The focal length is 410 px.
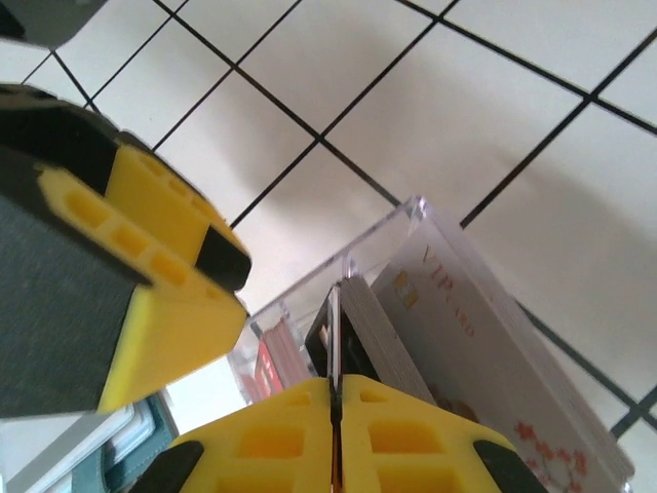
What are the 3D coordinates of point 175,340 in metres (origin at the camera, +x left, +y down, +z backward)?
(0.038, 0.022, -0.099)

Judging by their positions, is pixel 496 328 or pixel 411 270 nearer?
pixel 496 328

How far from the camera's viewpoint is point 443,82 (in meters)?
0.226

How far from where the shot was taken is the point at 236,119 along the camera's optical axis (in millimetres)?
272

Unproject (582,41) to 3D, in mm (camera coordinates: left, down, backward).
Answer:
(-130, -107, -205)

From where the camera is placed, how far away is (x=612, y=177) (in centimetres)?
18.1

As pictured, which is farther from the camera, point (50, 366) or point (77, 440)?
point (77, 440)

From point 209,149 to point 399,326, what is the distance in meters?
0.188

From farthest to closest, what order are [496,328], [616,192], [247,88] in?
1. [247,88]
2. [616,192]
3. [496,328]

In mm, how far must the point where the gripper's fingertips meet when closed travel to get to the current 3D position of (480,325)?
52

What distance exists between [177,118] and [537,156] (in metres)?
0.239

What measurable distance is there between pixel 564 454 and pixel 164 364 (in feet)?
0.345

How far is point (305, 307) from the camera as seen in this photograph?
0.695 feet

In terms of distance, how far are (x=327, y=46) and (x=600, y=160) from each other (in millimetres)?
175

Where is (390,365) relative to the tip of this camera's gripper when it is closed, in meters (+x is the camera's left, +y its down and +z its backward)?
(-0.018, 0.002, -0.036)

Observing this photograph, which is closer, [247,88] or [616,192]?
[616,192]

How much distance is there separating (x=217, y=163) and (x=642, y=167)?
0.231 m

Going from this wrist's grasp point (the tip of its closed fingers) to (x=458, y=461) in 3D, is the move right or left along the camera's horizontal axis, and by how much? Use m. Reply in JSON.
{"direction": "right", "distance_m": 0.016}

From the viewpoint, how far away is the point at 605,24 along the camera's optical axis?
204mm

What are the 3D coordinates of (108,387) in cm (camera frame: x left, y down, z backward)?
(5.1, 3.2, -9.3)

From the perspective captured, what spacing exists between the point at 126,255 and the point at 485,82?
0.665 ft

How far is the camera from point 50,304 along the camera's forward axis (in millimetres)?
84

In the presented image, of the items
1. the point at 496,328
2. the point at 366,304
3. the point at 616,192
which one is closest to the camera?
the point at 496,328

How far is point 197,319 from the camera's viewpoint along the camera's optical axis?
0.336 ft

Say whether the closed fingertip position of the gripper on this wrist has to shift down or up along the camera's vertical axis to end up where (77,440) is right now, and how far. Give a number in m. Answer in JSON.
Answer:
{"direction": "down", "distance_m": 0.068}

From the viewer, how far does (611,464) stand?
0.098 m

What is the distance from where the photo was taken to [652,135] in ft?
0.593
